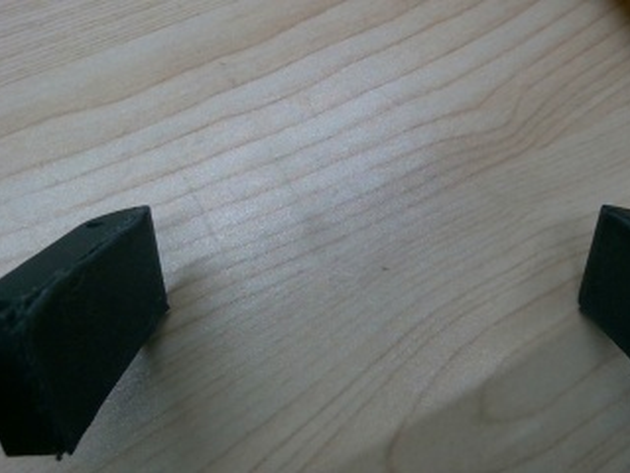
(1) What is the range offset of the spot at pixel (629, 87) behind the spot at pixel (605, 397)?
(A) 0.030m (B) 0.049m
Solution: A
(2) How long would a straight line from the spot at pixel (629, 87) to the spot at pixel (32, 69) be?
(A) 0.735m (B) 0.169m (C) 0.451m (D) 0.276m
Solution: B
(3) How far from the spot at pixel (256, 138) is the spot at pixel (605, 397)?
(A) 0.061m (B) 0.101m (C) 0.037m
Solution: B
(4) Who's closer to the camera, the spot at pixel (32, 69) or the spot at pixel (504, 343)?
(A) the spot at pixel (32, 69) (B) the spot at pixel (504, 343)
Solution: B
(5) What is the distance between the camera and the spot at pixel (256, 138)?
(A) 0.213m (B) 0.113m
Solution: B
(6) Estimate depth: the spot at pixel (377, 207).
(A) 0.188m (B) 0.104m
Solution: B
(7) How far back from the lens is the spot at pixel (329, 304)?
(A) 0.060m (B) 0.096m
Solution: B
